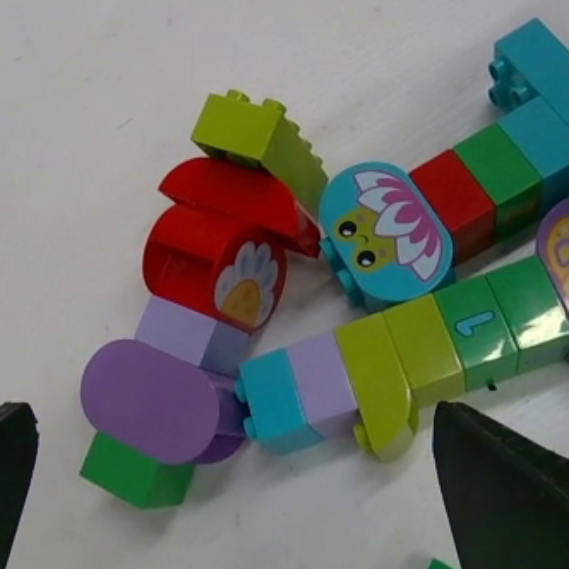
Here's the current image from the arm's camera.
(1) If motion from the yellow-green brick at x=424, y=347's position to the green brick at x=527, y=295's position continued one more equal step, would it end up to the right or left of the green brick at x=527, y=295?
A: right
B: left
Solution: A: right
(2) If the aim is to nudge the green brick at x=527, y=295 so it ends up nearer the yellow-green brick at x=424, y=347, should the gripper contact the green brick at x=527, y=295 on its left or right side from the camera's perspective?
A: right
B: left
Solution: A: right
